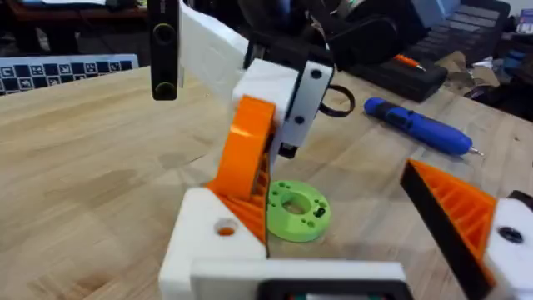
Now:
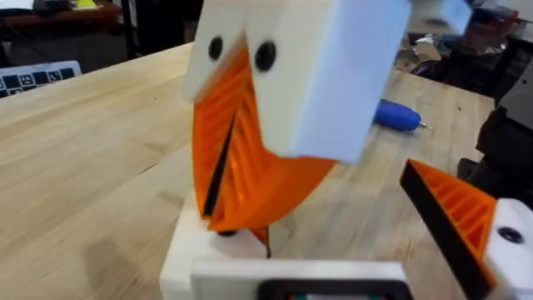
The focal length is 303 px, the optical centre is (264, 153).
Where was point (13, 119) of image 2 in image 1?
[82, 100]
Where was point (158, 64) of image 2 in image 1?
hidden
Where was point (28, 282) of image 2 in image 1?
[84, 245]
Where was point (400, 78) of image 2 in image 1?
[452, 100]
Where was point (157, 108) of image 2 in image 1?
[208, 104]
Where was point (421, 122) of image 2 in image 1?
[473, 148]
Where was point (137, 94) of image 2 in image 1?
[191, 89]
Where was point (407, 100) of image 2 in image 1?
[459, 123]
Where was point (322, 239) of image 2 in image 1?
[357, 250]
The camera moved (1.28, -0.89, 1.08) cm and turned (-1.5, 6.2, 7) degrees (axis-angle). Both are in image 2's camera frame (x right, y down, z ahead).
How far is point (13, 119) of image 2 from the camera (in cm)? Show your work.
Match in image 1: (82, 100)
Lens distortion: small
Without the rotation = (82, 100) rotated by (1.5, -6.2, -7) degrees = (27, 114)
Shift in x = 27 - 13 = 14 px
Pixels from centre = 27 - 264 = -237 px
Depth = (focal length * move right - pixels from centre * move ahead) / shift = (303 * 1.28 - (-237) * 1.08) / 14 = (387.84 - (-255.96)) / 14 = 643.8 / 14 = 46.0 cm
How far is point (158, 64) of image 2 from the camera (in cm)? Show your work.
Match in image 1: hidden, so can't triangulate
Depth by eye ~ 69.2 cm
